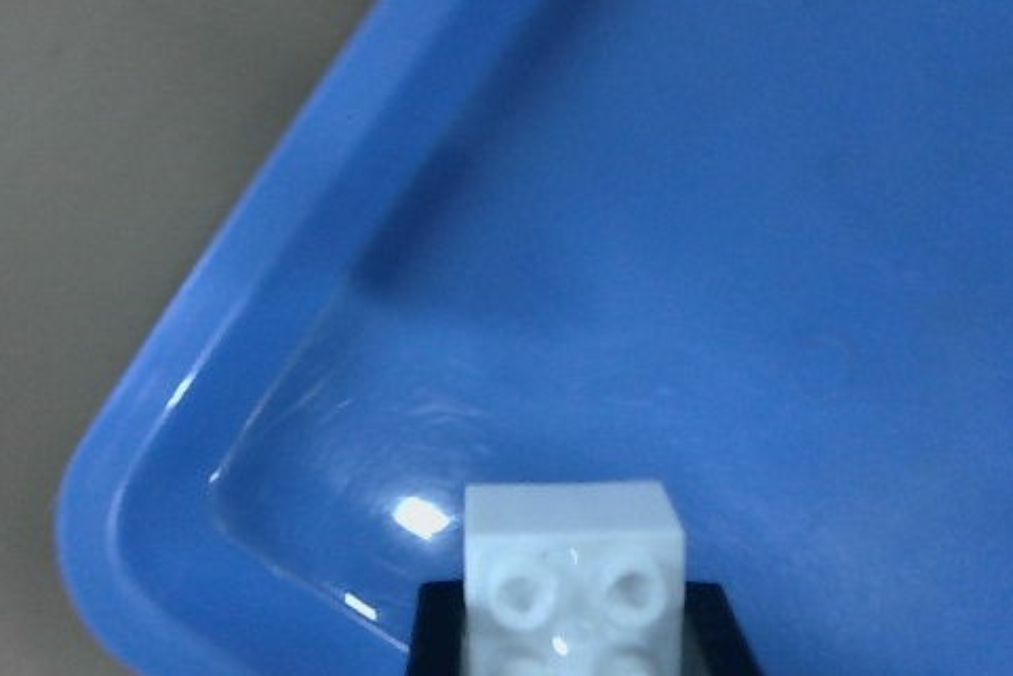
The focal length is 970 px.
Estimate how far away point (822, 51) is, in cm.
22.5
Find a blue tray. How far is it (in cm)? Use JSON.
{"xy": [731, 171], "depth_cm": 22.8}
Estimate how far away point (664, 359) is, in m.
0.233
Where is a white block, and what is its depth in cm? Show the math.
Location: (575, 567)
Edges: (468, 607), (681, 607)
Size in the image = 681 - 468 = 213 px
Physical size ≈ 3.2 cm
Distance = focal length × physical size / size in the image = 970 × 3.2 / 213 = 14.6 cm
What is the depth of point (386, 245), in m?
0.230
